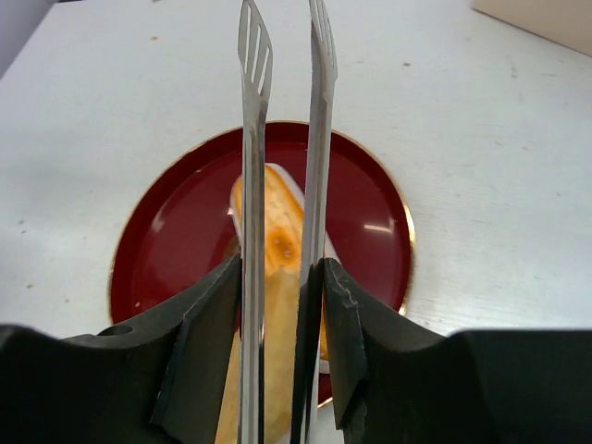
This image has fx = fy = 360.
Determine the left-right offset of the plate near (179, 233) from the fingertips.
left 12.3 cm
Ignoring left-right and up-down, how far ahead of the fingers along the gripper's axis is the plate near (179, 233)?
16.3 cm
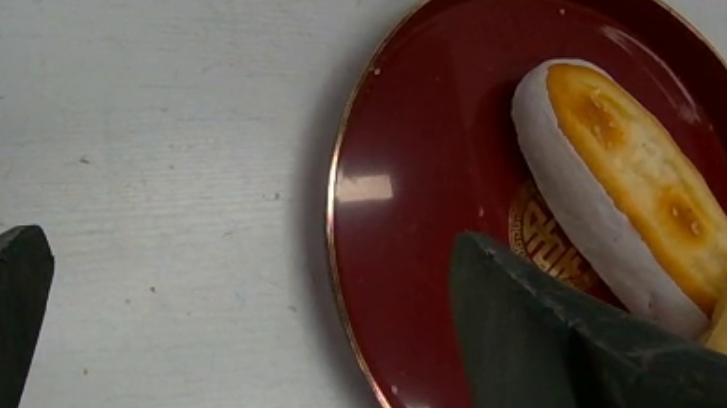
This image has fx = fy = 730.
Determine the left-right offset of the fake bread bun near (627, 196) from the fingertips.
right 18.6 cm
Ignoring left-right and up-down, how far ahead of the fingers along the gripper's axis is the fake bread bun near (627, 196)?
14.3 cm
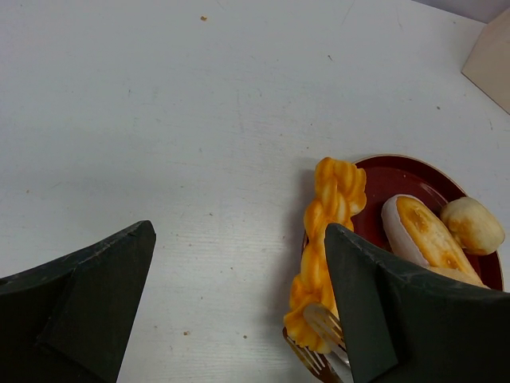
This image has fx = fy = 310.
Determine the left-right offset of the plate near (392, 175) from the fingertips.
right 21.3 cm
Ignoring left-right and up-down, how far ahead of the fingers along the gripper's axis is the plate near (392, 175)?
23.0 cm
